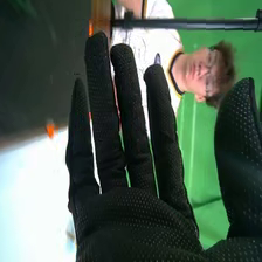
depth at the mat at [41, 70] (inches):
7
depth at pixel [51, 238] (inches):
9
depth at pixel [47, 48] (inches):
8
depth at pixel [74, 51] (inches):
10
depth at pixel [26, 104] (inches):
7
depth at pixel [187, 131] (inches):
51
